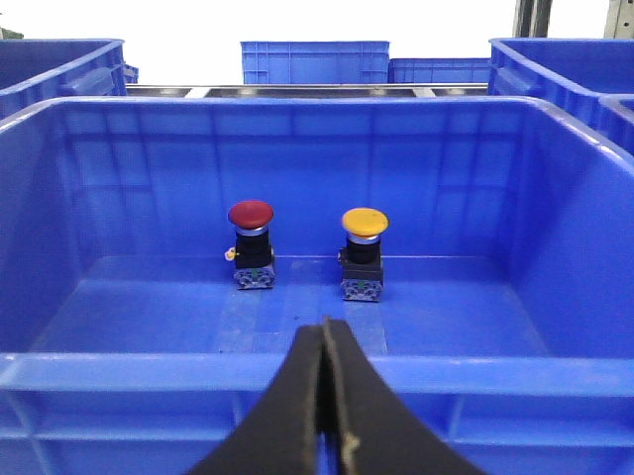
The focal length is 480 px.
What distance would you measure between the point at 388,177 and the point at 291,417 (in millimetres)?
370

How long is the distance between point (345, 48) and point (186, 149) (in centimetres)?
84.9

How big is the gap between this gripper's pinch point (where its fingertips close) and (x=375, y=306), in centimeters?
30.0

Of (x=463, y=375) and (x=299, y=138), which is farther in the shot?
(x=299, y=138)

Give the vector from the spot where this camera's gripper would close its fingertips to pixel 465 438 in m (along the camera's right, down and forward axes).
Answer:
(0.045, 0.035, 0.036)

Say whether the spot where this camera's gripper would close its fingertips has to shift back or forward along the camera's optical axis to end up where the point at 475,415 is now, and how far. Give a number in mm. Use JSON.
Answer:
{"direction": "forward", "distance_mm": 35}

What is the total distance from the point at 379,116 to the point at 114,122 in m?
0.224

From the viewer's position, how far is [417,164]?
42.5 cm

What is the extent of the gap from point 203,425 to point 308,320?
0.804ft

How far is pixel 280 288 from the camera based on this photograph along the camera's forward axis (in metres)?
0.433

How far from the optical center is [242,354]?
0.150m

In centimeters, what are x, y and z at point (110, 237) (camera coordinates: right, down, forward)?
(-20.1, 1.0, 46.7)

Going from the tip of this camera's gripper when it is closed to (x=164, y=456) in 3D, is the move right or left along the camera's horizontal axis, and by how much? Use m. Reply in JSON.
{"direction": "left", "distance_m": 0.055}

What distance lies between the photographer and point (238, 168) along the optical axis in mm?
430

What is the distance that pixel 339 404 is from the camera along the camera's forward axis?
79mm

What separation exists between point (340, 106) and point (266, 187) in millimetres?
98

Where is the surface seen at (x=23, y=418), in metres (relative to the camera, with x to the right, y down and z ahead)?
(-0.094, 0.060, 0.154)

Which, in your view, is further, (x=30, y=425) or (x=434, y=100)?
(x=434, y=100)

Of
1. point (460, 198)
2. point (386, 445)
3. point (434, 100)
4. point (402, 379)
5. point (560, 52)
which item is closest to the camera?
point (386, 445)

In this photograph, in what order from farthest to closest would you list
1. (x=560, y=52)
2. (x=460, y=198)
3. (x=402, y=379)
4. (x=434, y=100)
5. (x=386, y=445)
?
1. (x=560, y=52)
2. (x=460, y=198)
3. (x=434, y=100)
4. (x=402, y=379)
5. (x=386, y=445)

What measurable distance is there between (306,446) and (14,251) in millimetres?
361

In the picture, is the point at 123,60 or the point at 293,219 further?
the point at 123,60

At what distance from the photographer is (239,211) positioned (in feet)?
1.339

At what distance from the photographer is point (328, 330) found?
10.8 centimetres

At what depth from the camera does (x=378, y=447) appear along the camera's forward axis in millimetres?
67

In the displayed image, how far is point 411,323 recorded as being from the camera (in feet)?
1.289

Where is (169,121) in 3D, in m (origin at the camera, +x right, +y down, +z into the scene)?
(-0.127, -0.090, 0.411)
